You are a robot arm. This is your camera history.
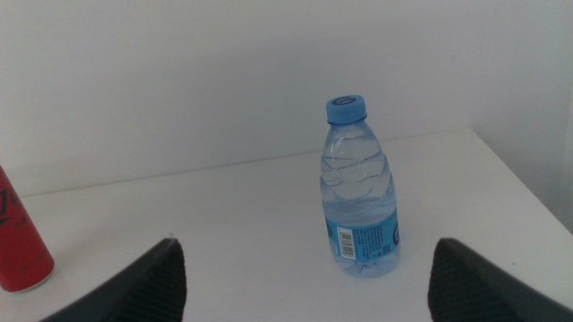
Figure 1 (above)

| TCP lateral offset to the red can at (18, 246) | 299 millimetres to the left |
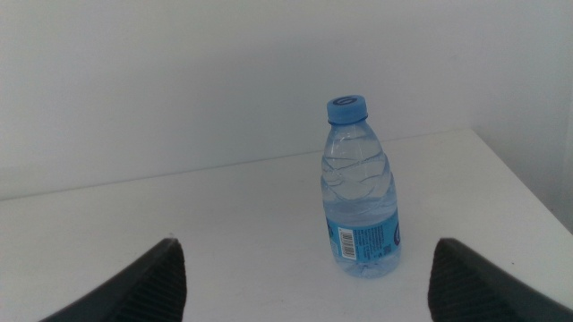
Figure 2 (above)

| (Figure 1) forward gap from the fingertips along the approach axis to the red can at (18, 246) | 279 millimetres |
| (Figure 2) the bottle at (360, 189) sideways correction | 53 millimetres to the right |
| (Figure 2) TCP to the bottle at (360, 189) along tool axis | 204 millimetres |
